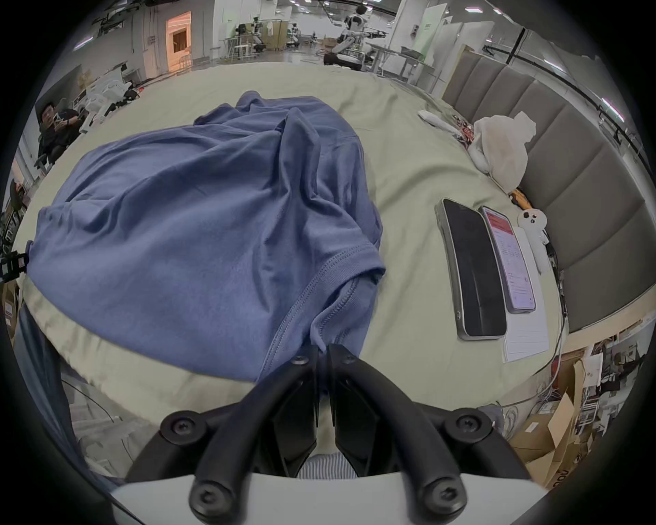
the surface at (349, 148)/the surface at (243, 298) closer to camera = The surface at (243, 298)
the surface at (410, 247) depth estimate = 17.0 centimetres
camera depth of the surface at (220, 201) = 15.2 centimetres
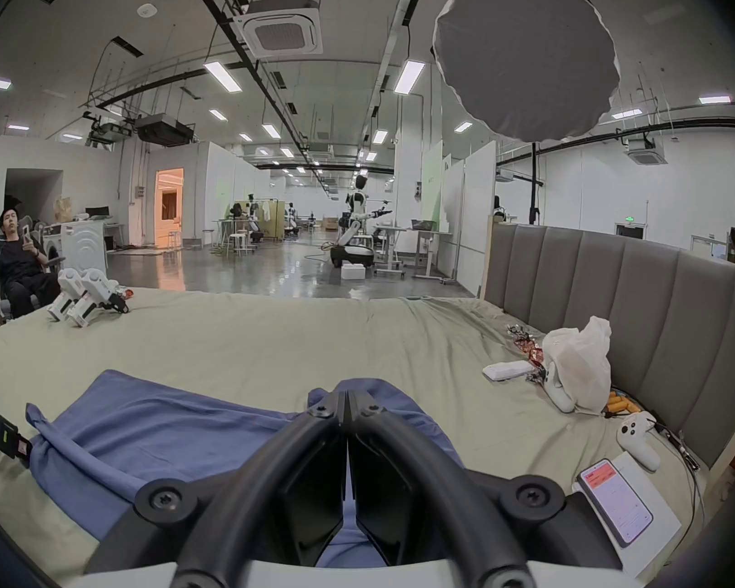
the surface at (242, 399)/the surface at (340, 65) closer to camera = The surface at (242, 399)
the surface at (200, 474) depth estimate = 23.4 centimetres
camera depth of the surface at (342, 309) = 90.8 centimetres
